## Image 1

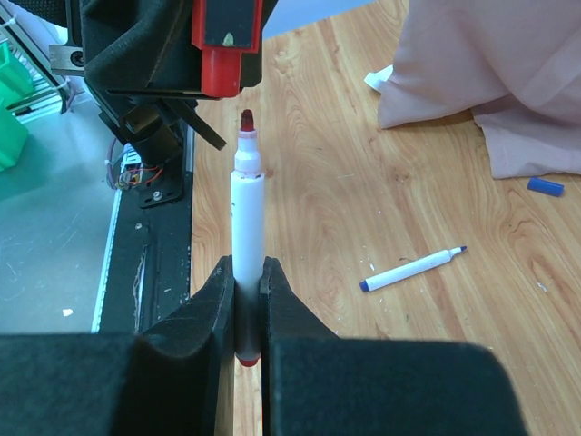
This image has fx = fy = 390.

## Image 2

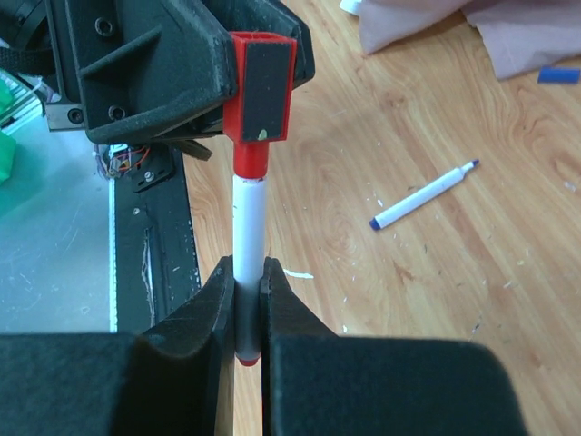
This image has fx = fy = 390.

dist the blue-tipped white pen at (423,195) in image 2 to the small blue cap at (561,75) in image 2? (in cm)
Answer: Around 16.4cm, point to point.
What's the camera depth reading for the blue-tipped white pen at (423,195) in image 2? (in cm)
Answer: Close to 36.4cm.
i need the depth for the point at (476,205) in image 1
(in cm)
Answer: 42.8cm or so.
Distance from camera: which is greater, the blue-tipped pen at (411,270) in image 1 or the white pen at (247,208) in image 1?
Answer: I think the blue-tipped pen.
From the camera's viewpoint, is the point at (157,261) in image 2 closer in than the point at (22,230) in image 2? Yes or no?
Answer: yes
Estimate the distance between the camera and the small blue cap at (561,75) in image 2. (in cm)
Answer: 36.3cm or so.
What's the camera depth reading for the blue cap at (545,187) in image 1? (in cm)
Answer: I'd say 41.2cm.
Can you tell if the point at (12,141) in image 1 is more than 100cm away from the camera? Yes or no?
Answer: no
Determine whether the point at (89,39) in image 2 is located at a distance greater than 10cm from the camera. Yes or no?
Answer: yes
